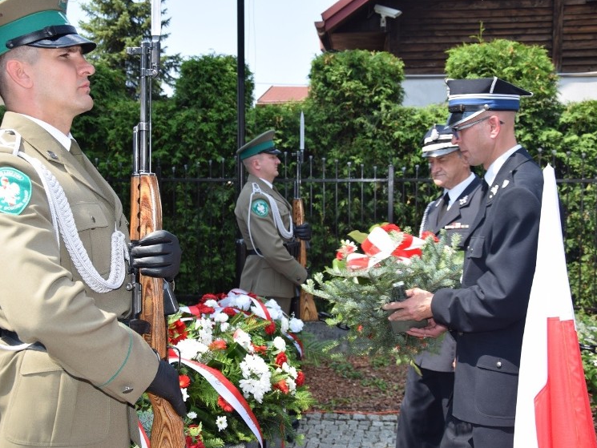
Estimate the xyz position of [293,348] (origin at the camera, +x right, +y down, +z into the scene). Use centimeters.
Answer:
(-3, 85, 440)

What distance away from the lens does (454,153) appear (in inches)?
161

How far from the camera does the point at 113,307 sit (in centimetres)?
205

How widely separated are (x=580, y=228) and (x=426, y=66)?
241 inches

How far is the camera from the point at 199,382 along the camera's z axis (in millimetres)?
3130

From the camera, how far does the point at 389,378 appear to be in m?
6.54

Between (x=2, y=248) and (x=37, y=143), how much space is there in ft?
1.43

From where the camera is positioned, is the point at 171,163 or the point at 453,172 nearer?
the point at 453,172

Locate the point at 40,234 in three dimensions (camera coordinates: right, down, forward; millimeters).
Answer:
(-671, 27, 1675)

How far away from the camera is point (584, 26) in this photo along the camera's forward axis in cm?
1296

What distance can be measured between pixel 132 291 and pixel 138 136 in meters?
0.59

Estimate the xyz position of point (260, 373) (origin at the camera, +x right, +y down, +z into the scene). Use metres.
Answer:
(-0.20, 0.79, 3.38)

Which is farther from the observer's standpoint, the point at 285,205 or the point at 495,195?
the point at 285,205

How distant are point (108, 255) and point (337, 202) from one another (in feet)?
19.7

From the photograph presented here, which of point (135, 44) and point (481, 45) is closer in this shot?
point (481, 45)

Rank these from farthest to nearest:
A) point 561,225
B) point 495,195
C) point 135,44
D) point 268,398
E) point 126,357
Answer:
point 135,44 → point 268,398 → point 495,195 → point 561,225 → point 126,357

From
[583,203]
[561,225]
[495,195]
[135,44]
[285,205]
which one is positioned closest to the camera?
[561,225]

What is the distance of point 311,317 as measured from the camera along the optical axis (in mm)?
6044

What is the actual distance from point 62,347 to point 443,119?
7086 millimetres

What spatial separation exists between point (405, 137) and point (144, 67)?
6.08 meters

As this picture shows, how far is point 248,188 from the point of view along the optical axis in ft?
18.6

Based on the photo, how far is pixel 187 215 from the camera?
8.21 metres

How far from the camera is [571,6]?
12.9 m
